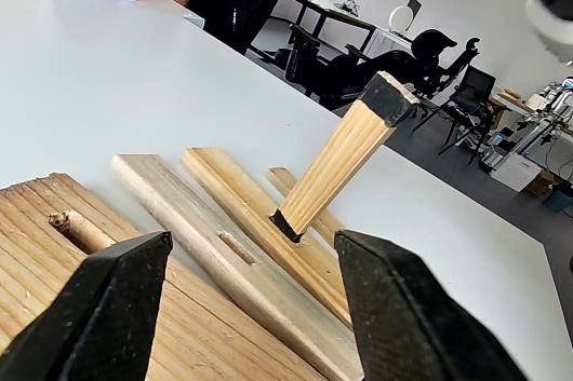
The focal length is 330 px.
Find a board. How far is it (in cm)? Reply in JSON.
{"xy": [263, 289], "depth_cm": 19.4}
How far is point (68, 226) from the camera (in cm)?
17.6
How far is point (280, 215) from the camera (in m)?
0.255
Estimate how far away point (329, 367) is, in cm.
17.5
